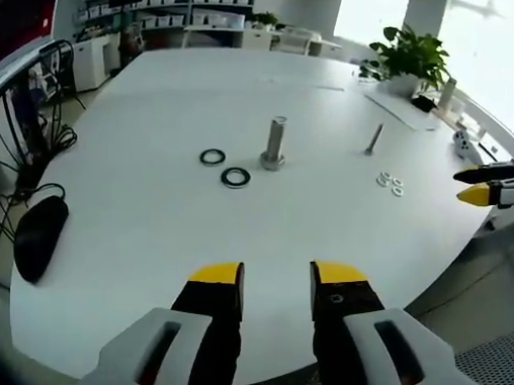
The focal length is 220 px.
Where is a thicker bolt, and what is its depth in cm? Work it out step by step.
Position in the image: (273, 145)
Edges: (271, 170), (274, 117)
Size in pixels = sqrt((274 - 271)^2 + (170 - 117)^2) = 53 px
Physical size ≈ 6.9 cm
Depth = focal length * physical size / size in pixels = 220 * 6.9 / 53 = 28.6 cm
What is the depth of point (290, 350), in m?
0.122
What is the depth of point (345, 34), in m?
3.376
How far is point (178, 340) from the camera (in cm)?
4.5
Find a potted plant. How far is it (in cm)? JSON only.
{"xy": [408, 59], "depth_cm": 74.1}
